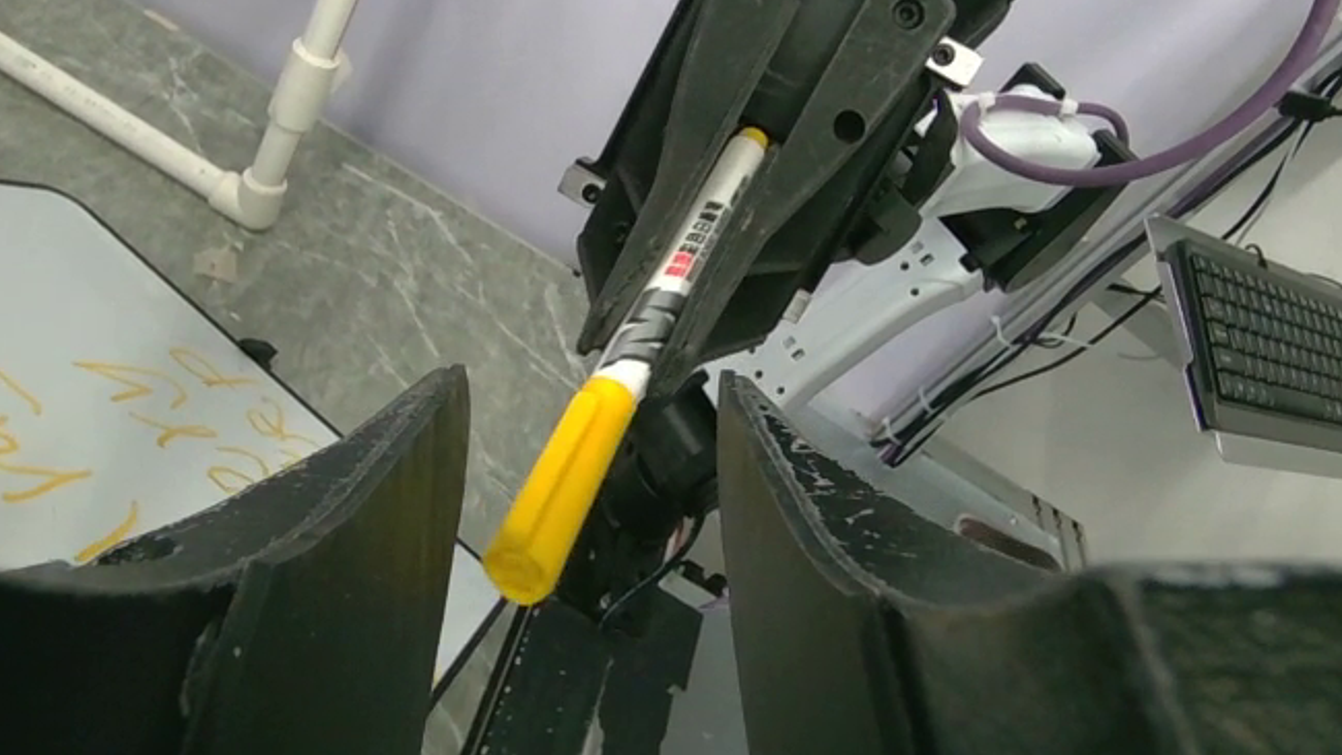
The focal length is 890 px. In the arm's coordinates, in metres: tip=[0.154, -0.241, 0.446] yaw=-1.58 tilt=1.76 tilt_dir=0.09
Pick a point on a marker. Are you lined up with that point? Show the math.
Marker: at (544, 522)
Going straight down, the gripper lands: below the picture
Gap right in the picture ~ -0.003 m
Gap up in the picture ~ -0.021 m (measured in the arm's xy plane; from this camera angle, the point appears above the landing spot)
Picture right, in the arm's axes = (cos(yaw), sin(yaw)) = (cos(-1.58), sin(-1.58)) = (-0.009, -1.000)
Picture up, in the arm's axes = (-sin(yaw), cos(yaw)) = (1.000, -0.009)
Move = gap right * picture right + gap up * picture up = -0.003 * (-0.009, -1.000) + (-0.021) * (1.000, -0.009) = (-0.021, 0.003) m
Target = tip + move = (0.154, -0.241) + (-0.021, 0.003) = (0.133, -0.238) m
Length of the move = sqrt((-0.021)**2 + 0.003**2) = 0.021 m
Lined up (within 0.02 m)? 0.021 >= 0.02, so no
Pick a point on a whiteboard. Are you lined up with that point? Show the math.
Whiteboard: at (44, 413)
Going straight down, the gripper lands: below the picture
Gap right in the picture ~ -0.147 m
Gap up in the picture ~ 0.172 m
Picture right, in the arm's axes = (cos(yaw), sin(yaw)) = (cos(-1.58), sin(-1.58)) = (-0.009, -1.000)
Picture up, in the arm's axes = (-sin(yaw), cos(yaw)) = (1.000, -0.009)
Move = gap right * picture right + gap up * picture up = -0.147 * (-0.009, -1.000) + 0.172 * (1.000, -0.009) = (0.173, 0.145) m
Target = tip + move = (0.154, -0.241) + (0.173, 0.145) = (0.327, -0.096) m
Length of the move = sqrt(0.173**2 + 0.145**2) = 0.226 m
Lined up (within 0.02 m)? 0.226 >= 0.02, so no
